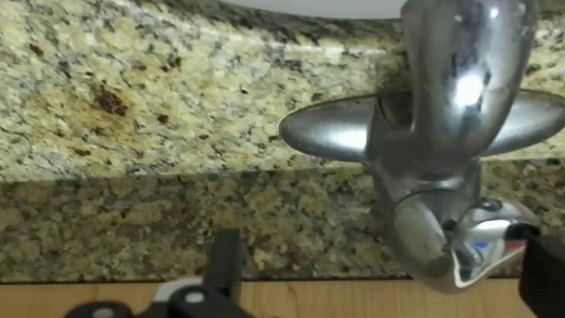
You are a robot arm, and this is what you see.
Which is further into the scene, the point at (92, 26) or the point at (183, 167)? Answer: Comparing how far the point at (92, 26) and the point at (183, 167) are from the camera, the farther is the point at (183, 167).
how far the point at (129, 283) from the point at (521, 167)
(in cm) A rough figure will do. Answer: The Euclidean distance from the point at (129, 283) to the point at (521, 167) measures 27 centimeters.
Please report the distance between the lens and the point at (278, 4). (in cm) A rough figure will do. Answer: The depth of the point at (278, 4) is 26 centimeters.
From this vantage point, how far off is the point at (543, 166)? (in cm) A rough figure will do. Answer: The range from the camera to the point at (543, 166) is 33 centimeters.
please estimate depth for the point at (129, 283)
(in cm) A rough figure will do. Answer: The camera sees the point at (129, 283) at a depth of 34 centimeters.
What's the distance from my viewpoint to the point at (222, 181)? (in cm) A rough figure will do. Answer: From where the picture was taken, the point at (222, 181) is about 36 centimeters away.
